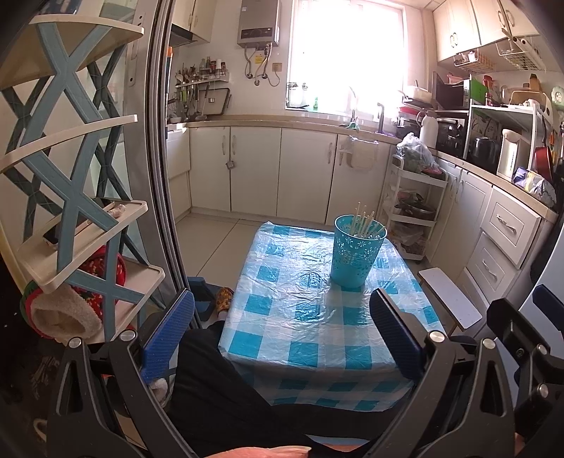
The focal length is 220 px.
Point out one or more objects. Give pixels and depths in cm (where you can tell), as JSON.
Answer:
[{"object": "white stool", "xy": [449, 299], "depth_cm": 67.6}, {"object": "turquoise perforated holder", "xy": [356, 255], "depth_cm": 48.1}, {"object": "blue-and-cream corner shelf", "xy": [71, 197]}, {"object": "small table", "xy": [282, 317], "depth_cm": 44.2}]

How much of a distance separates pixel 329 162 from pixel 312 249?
35.30 inches

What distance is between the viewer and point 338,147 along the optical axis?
131.0 centimetres

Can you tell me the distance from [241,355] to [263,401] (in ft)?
0.320

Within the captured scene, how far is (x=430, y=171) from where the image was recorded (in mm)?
1029

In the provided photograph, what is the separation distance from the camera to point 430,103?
1205 millimetres

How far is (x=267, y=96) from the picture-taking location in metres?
1.686

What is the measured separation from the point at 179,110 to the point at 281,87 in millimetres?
978

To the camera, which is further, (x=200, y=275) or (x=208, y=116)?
(x=208, y=116)

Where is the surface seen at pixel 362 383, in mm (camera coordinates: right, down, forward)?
(175, 328, 353)

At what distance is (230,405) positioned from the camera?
0.835ft

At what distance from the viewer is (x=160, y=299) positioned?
0.583 m

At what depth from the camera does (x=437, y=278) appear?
0.797 meters

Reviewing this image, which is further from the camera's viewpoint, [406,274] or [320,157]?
[320,157]

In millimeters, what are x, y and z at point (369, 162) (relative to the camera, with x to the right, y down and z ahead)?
(547, -417, 1217)

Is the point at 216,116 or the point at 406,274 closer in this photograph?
the point at 406,274

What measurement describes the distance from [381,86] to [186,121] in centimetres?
182.1

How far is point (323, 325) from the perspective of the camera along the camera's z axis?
427 mm
